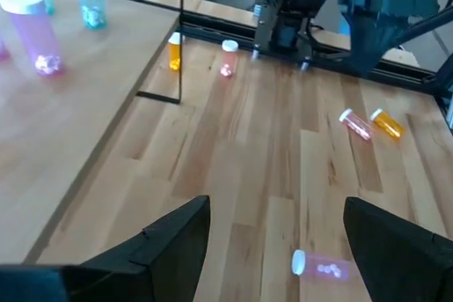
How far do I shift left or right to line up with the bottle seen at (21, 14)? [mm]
178 mm to the left
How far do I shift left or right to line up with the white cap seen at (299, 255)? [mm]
38 mm to the right
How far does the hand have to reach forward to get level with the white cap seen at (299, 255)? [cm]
approx. 17.3 cm
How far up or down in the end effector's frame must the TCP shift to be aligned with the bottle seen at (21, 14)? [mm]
85 mm up
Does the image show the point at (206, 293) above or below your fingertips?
below
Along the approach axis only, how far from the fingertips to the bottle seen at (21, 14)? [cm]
approx. 12.7 cm
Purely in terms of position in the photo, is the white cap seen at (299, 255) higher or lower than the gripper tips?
lower
